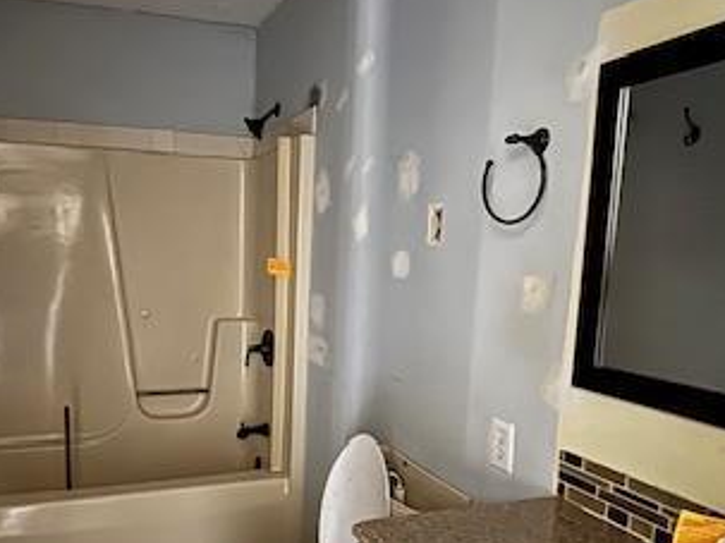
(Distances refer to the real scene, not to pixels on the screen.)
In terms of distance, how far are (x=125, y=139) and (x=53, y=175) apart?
38 centimetres

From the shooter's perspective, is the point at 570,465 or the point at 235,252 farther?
the point at 235,252

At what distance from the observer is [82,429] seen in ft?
9.22

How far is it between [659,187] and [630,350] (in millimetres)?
288

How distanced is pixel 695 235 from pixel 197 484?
1971 millimetres

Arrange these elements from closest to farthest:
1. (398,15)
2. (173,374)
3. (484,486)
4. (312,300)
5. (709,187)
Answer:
(709,187)
(484,486)
(398,15)
(312,300)
(173,374)

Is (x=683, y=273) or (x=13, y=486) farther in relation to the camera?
(x=13, y=486)

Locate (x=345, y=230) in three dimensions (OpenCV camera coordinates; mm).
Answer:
(-81, -127, 2209)

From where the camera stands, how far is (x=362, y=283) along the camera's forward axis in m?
2.09

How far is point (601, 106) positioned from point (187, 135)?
2.11 meters

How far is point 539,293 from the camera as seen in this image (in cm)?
139

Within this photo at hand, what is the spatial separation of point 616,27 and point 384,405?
1.15 m

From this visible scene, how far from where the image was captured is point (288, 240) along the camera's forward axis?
2.53 meters

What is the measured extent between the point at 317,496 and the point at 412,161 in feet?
4.53

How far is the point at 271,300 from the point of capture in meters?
2.77

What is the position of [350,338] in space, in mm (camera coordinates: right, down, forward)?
(-60, 245, 2157)

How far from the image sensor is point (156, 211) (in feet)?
9.71

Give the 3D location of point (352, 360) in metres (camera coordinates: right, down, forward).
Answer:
(-0.05, 0.32, 2.14)

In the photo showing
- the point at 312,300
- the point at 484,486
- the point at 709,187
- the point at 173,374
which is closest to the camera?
the point at 709,187

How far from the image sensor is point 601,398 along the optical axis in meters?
1.24

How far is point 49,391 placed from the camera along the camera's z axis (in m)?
2.74

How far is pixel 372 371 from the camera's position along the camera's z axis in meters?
2.01

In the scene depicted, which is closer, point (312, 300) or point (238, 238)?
point (312, 300)
